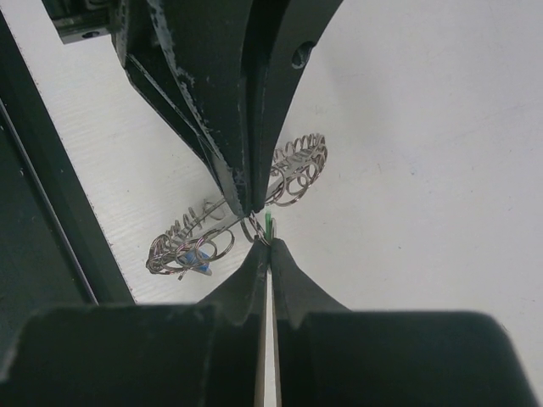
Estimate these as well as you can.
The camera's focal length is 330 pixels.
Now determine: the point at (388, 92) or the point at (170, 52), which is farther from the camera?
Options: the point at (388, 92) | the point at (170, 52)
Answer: the point at (388, 92)
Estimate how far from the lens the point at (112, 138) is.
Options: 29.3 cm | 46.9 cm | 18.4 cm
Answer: 29.3 cm
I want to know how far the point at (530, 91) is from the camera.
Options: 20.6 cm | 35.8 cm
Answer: 35.8 cm
